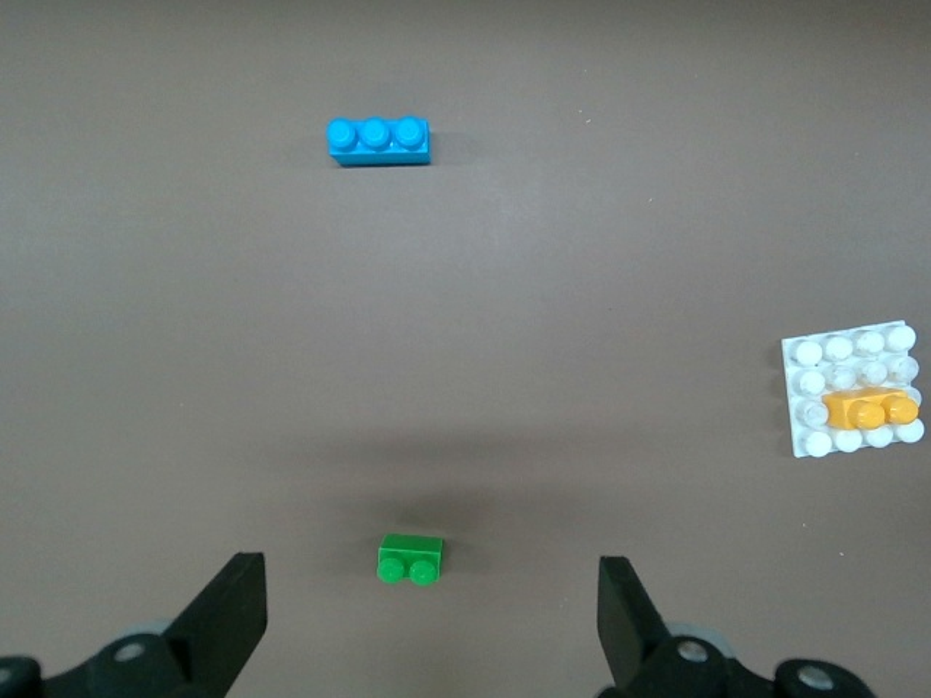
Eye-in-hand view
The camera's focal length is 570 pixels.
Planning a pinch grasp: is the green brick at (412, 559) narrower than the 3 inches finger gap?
yes
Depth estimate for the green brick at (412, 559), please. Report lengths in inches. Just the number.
22.3
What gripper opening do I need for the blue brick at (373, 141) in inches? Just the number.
1.9
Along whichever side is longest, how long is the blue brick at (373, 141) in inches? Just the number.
3.7
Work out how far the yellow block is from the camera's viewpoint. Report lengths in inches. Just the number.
21.5
